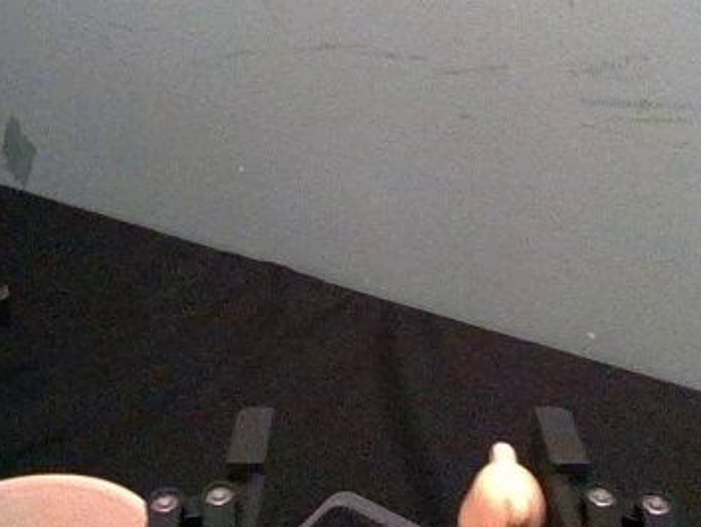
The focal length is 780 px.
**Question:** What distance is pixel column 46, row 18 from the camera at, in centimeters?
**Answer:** Pixel column 46, row 18 has a depth from the camera of 68.8 centimetres.

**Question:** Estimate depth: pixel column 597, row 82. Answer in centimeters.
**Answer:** From where the picture was taken, pixel column 597, row 82 is about 40.8 centimetres away.

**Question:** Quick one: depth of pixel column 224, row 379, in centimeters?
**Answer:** The depth of pixel column 224, row 379 is 48.5 centimetres.

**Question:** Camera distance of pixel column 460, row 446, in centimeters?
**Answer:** Looking through the camera, pixel column 460, row 446 is about 41.1 centimetres away.

